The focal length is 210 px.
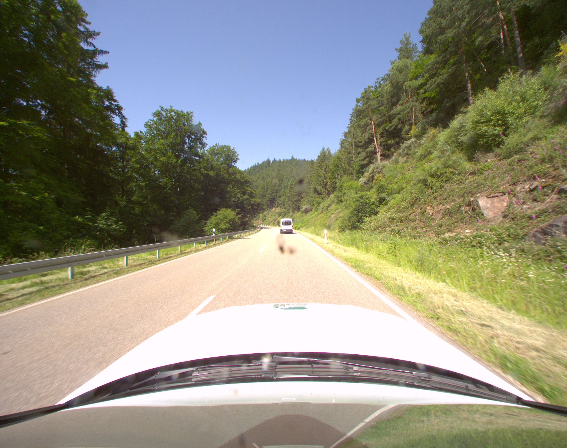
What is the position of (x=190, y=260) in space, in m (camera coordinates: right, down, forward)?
(-4.36, 1.67, 9.54)

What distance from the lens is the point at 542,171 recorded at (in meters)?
8.68

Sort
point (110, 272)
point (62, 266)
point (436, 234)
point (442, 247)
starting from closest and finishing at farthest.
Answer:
1. point (62, 266)
2. point (110, 272)
3. point (442, 247)
4. point (436, 234)

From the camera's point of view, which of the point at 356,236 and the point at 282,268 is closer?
the point at 282,268

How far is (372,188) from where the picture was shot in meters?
35.7

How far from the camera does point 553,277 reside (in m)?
4.69

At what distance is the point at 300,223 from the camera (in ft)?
212

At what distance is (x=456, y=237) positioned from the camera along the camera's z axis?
932 cm

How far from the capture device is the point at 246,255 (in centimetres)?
1078

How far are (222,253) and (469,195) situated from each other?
13438 millimetres

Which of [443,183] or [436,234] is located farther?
[443,183]

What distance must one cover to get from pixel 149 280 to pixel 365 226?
55.1ft

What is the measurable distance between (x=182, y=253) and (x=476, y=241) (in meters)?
13.7

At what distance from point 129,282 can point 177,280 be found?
133 cm

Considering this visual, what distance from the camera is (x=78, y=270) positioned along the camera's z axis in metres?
7.67

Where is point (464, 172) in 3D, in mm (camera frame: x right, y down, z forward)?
(11051, -3086, 13273)

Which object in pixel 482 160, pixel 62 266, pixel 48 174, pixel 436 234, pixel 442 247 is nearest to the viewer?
pixel 62 266

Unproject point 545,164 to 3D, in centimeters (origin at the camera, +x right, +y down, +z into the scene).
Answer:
(1043, -232, 856)

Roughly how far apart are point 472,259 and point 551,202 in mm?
3425

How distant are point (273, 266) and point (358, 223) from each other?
13.5 m

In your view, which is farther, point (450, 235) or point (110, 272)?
point (450, 235)

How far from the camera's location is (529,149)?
10.0 m

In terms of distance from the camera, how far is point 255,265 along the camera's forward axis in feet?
26.2
